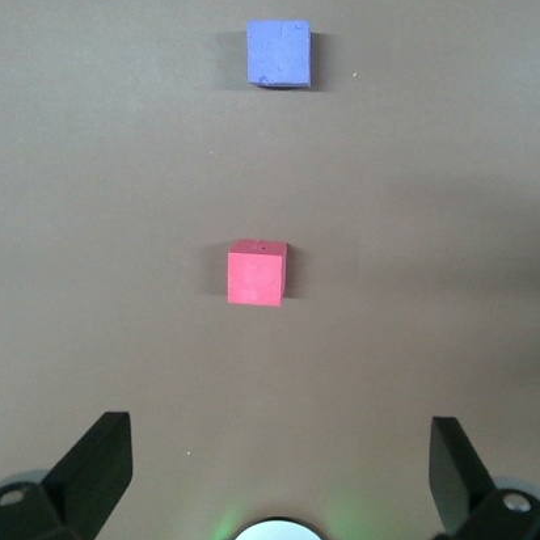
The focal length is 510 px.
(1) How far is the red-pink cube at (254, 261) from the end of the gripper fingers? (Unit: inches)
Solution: 15.7
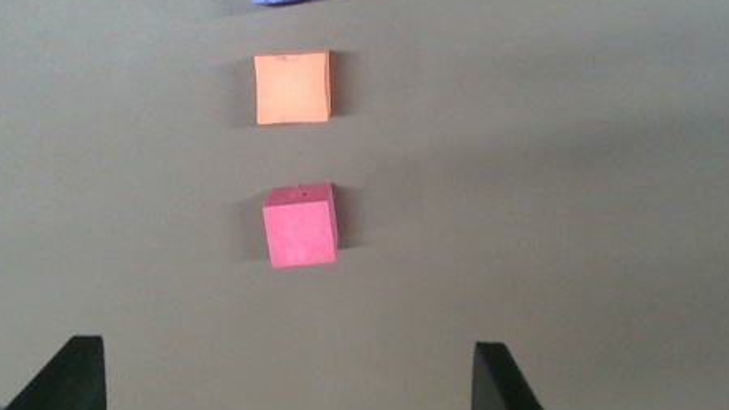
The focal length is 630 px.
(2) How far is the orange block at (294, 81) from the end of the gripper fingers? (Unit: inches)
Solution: 15.6
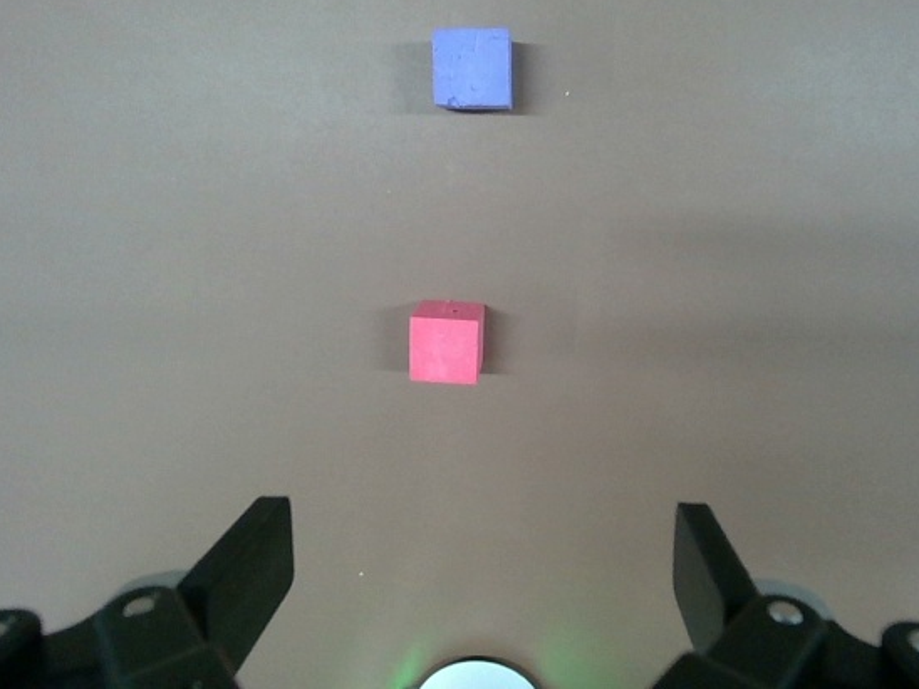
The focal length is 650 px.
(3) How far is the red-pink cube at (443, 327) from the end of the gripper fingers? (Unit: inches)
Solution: 15.9
